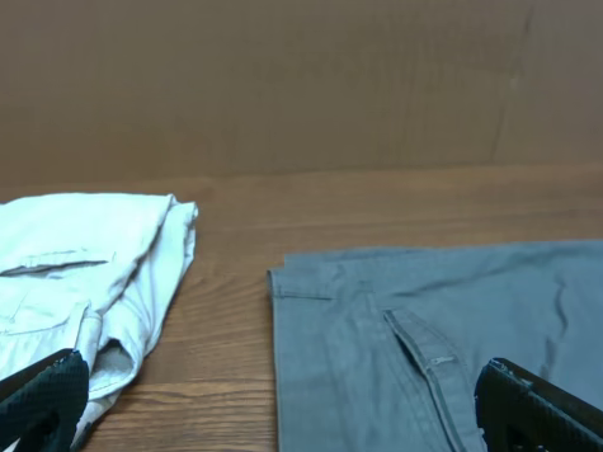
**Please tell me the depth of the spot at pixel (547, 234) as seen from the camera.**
About 18.6 in.

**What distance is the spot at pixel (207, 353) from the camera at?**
About 12.3 in.

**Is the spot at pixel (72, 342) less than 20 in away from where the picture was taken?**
Yes.

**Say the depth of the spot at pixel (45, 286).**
About 12.4 in.

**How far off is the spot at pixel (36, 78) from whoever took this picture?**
About 20.0 in.

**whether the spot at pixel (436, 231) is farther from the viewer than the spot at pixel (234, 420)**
Yes.

